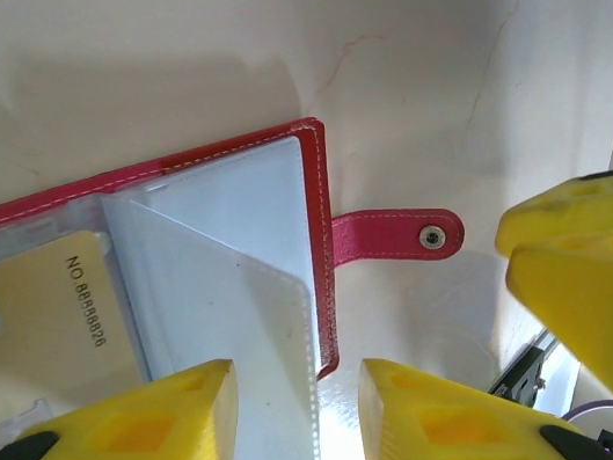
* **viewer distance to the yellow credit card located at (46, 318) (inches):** 4.0
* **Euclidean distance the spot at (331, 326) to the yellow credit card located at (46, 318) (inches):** 4.5
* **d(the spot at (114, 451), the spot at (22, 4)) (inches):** 3.4
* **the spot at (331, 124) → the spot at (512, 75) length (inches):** 6.0
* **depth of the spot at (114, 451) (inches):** 2.4
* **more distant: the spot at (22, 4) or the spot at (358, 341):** spot at (358, 341)
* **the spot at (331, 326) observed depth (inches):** 7.5
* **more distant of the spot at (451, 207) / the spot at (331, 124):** spot at (451, 207)
